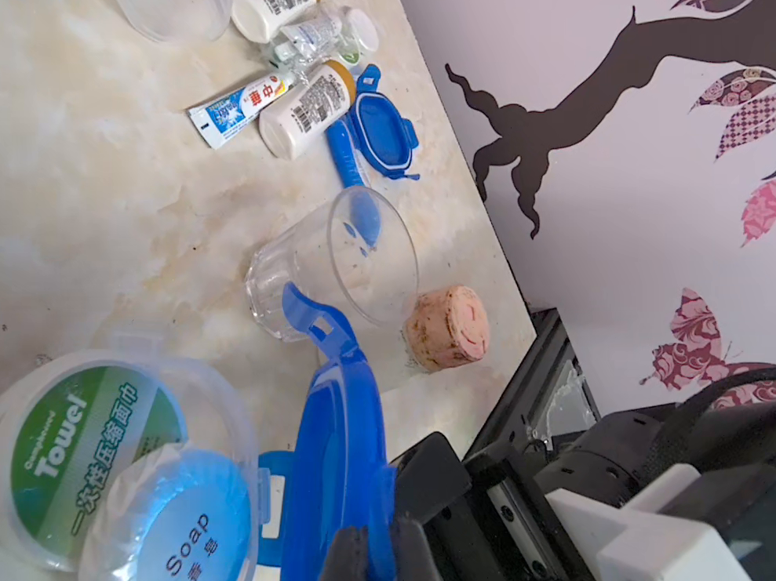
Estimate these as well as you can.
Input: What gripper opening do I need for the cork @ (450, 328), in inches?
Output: about 2.3 inches
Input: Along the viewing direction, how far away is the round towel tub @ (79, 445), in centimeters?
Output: about 12.3 centimeters
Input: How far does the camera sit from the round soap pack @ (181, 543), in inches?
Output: about 5.0 inches
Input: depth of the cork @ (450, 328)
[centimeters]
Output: about 32.3 centimeters
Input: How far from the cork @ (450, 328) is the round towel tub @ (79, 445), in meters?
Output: about 0.232 meters
